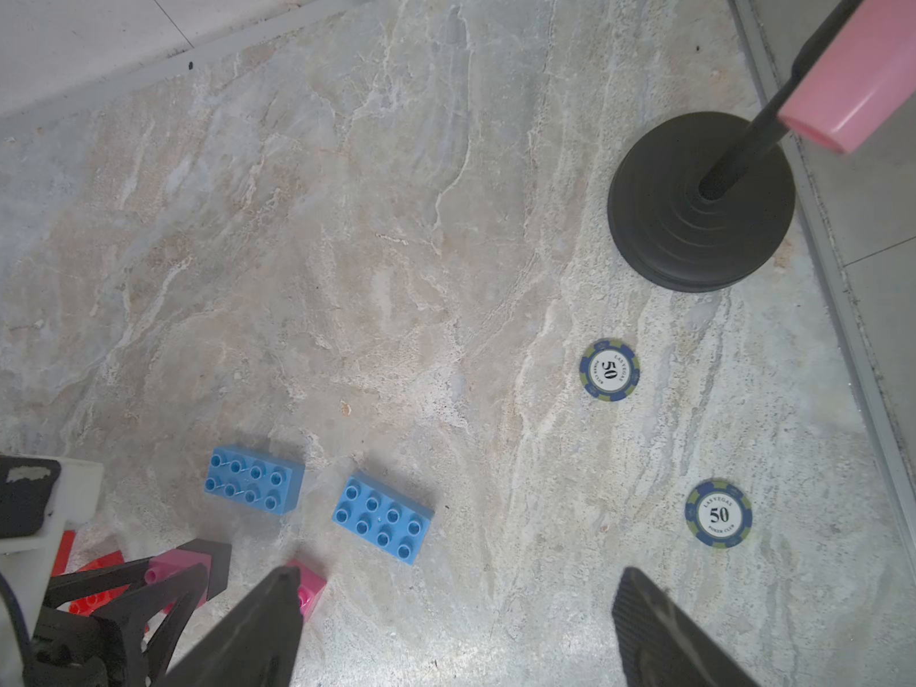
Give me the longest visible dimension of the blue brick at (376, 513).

6.2 cm

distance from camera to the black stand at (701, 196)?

25.3 cm

